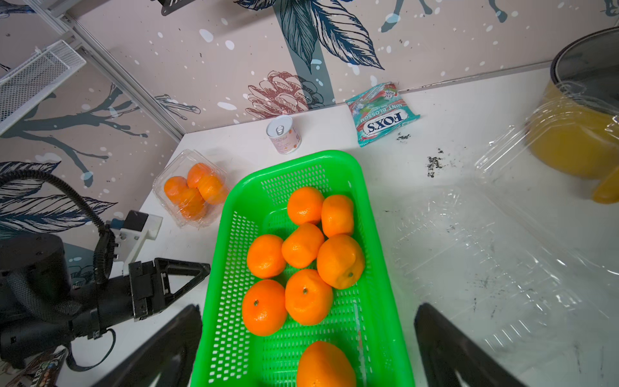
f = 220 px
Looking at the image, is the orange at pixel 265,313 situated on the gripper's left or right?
For the orange at pixel 265,313, it's left.
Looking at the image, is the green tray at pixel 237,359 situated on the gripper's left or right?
For the green tray at pixel 237,359, it's left.
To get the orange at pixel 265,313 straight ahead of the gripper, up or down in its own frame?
You'd move down.
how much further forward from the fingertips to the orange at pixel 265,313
That'd be 138 millimetres.
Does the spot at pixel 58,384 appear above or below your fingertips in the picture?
The spot at pixel 58,384 appears below the fingertips in the picture.
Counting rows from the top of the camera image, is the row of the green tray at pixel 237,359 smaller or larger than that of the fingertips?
The row number is larger for the green tray at pixel 237,359.
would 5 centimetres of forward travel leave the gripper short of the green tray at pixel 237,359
yep
